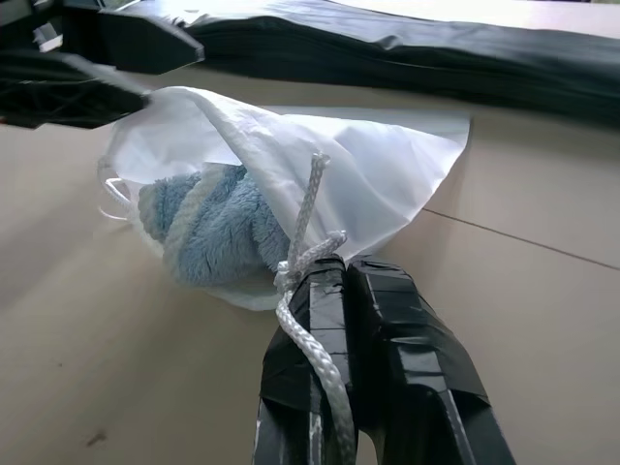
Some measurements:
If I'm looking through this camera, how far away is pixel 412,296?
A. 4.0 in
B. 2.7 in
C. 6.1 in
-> B.
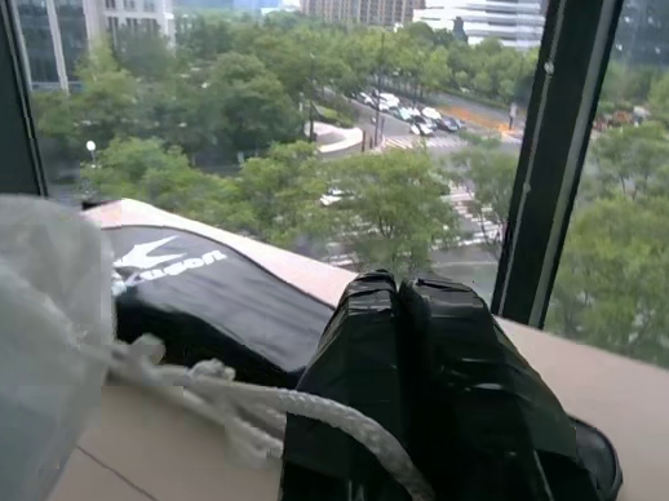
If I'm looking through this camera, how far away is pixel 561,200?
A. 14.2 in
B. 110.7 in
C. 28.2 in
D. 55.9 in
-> C.
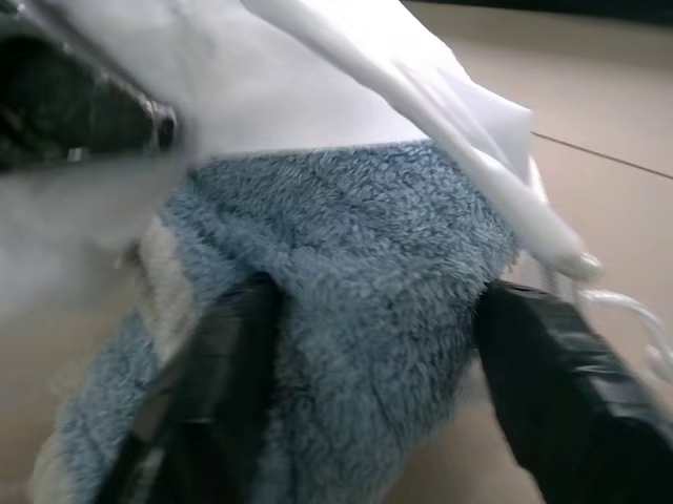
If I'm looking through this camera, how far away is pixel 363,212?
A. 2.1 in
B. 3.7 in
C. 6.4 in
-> B.
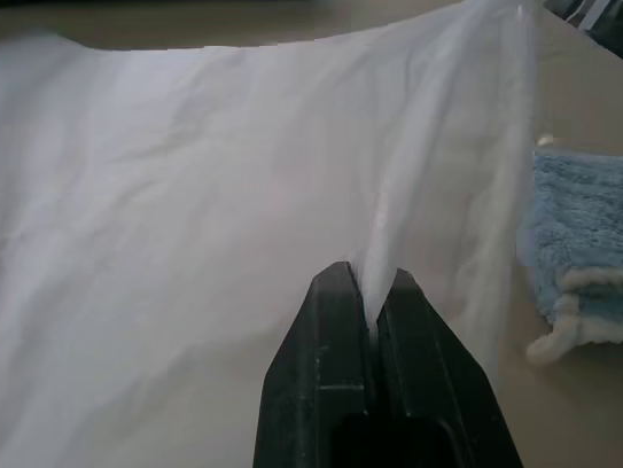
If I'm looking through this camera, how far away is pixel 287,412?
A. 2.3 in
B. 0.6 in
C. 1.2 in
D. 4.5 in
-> A.
